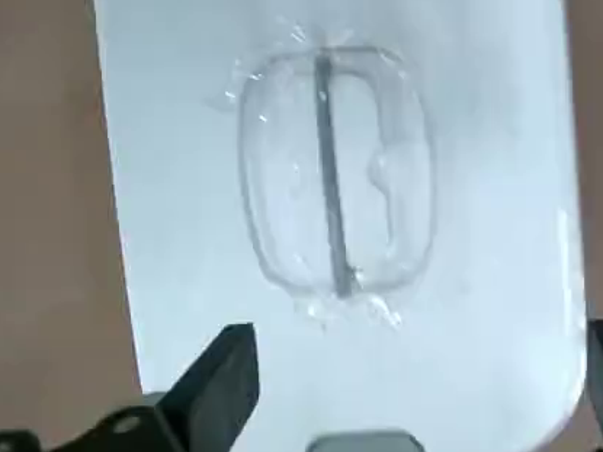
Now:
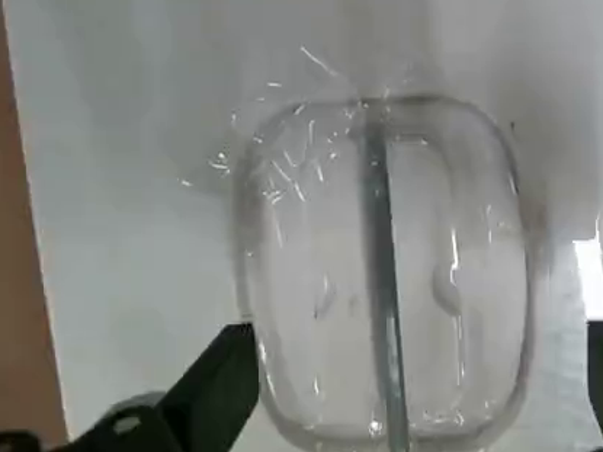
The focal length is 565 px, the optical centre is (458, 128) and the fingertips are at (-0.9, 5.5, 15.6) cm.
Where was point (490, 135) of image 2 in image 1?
[402, 73]
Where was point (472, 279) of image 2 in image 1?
[395, 171]
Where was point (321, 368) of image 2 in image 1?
[296, 233]
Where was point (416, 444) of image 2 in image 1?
[359, 288]
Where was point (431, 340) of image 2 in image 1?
[369, 210]
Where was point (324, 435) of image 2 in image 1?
[297, 284]
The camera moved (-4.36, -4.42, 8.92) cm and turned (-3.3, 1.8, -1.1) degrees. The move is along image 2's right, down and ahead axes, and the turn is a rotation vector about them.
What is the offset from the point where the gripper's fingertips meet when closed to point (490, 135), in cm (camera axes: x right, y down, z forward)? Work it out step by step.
Match in image 1: (402, 73)
Lens distortion: small
With the camera's turn undone = (402, 73) rotated by (3.3, -1.8, 1.1) degrees = (385, 38)
Shift in x = 385 - 490 = -105 px
Pixels from centre = 385 - 458 = -73 px
Depth = (focal length * move right - pixels from centre * move ahead) / shift = (565 * (-4.36) - (-73) * 8.92) / (-105) = (-2463.4 - (-651.16)) / (-105) = -1812.24 / (-105) = 17.3 cm
Right of the camera = (x - centre x) * depth / focal length = (490 - 458) * 17.3 / 565 = 1.0 cm
Down from the camera = (y - centre y) * depth / focal length = (135 - 128) * 17.3 / 565 = 0.2 cm
From the fingertips = (right, down, depth) - fingertips = (1.0, 0.2, 17.3) - (-0.9, 5.5, 15.6) = (1.9, -5.3, 1.7) cm
Would the fingertips close on that exact spot? no
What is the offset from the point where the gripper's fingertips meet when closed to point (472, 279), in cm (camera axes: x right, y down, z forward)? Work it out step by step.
Match in image 1: (395, 171)
Lens distortion: small
With the camera's turn undone = (395, 171) rotated by (3.3, -1.8, 1.1) degrees = (377, 137)
Shift in y = 137 - 279 = -142 px
Pixels from centre = 137 - 128 = 9 px
Depth = (focal length * move down - pixels from centre * move ahead) / shift = (565 * (-4.42) - 9 * 8.92) / (-142) = (-2497.3 - 80.28) / (-142) = -2577.58 / (-142) = 18.2 cm
Right of the camera = (x - centre x) * depth / focal length = (472 - 458) * 18.2 / 565 = 0.5 cm
Down from the camera = (y - centre y) * depth / focal length = (279 - 128) * 18.2 / 565 = 4.9 cm
From the fingertips = (right, down, depth) - fingertips = (0.5, 4.9, 18.2) - (-0.9, 5.5, 15.6) = (1.4, -0.6, 2.6) cm
Would the fingertips close on that exact spot? no
